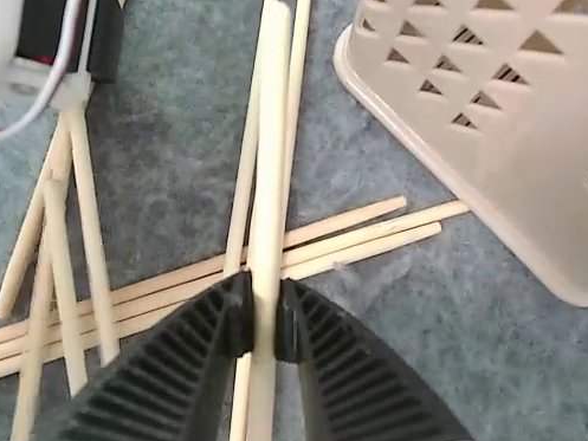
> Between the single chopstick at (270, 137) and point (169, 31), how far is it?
Approx. 11.2 centimetres
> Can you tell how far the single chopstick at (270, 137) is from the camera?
Approx. 13.8 centimetres
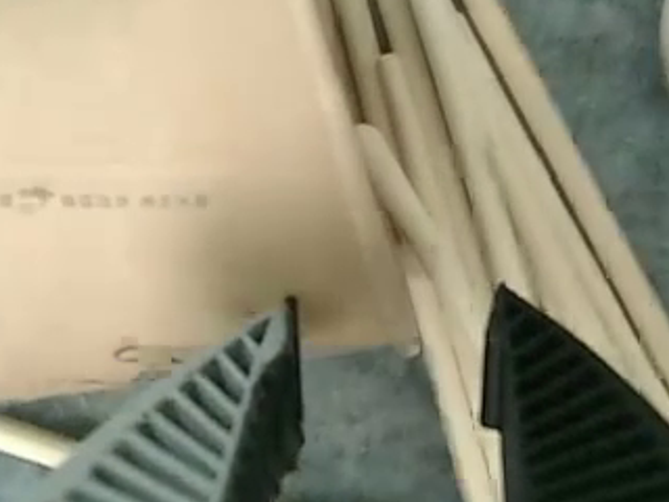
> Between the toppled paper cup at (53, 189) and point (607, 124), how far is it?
Approx. 10.1 centimetres
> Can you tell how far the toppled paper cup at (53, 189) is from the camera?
Approx. 11.6 centimetres
